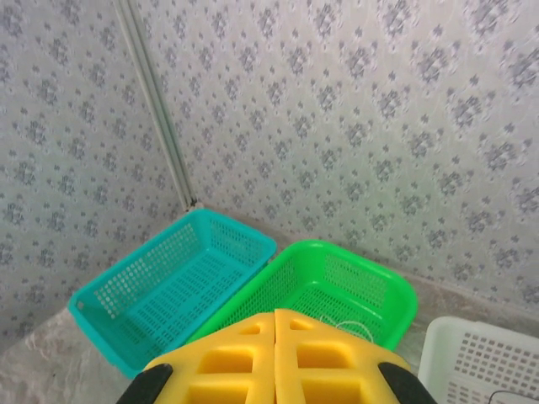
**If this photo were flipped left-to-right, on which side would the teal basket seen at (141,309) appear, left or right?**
Right.

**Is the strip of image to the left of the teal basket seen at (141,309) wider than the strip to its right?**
No.

